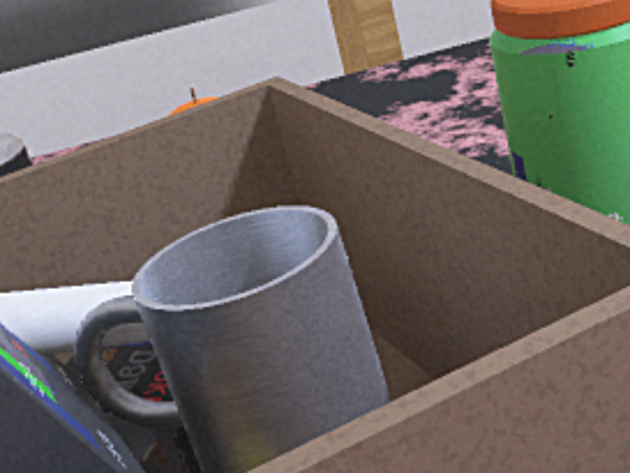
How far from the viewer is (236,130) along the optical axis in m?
0.543

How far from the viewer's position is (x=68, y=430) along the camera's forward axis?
0.286m

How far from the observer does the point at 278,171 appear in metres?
0.559

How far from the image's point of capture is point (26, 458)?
0.283 metres

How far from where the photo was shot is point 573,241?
340mm

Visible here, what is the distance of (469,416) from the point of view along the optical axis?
27.4 cm

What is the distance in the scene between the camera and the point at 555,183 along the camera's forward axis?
0.522m

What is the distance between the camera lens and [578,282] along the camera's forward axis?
1.140 ft

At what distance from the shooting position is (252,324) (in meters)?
0.351
